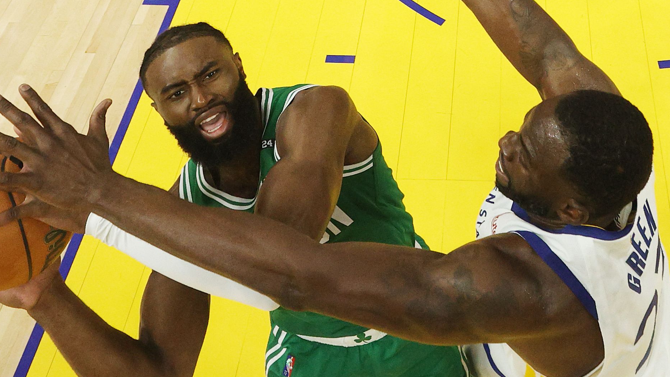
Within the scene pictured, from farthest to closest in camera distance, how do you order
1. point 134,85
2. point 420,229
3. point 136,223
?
1. point 134,85
2. point 420,229
3. point 136,223

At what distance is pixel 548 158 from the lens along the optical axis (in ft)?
6.97

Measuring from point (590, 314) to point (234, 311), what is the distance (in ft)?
7.93

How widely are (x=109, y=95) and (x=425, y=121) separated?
2127 mm

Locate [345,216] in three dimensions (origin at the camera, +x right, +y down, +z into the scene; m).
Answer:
(0.04, 0.10, 2.93)

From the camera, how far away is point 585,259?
2.15 metres

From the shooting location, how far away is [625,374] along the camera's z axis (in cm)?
242

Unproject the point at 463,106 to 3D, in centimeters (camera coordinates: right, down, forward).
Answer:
(79, -51, 514)

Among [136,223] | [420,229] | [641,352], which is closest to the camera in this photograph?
[136,223]

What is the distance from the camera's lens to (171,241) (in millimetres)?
1994

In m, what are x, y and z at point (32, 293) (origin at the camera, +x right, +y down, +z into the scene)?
(-0.96, 0.33, 2.55)

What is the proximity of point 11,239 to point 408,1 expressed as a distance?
13.5 ft

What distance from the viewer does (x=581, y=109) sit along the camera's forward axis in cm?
211

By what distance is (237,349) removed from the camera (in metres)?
4.08

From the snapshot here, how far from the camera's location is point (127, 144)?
16.8ft

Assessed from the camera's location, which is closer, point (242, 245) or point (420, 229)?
point (242, 245)

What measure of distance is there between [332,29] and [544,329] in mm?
3883

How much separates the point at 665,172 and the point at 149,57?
3.14 meters

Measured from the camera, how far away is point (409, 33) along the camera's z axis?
5646 mm

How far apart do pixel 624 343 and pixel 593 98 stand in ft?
2.24

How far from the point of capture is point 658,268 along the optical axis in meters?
2.47

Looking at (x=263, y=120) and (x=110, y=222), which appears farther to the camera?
(x=263, y=120)
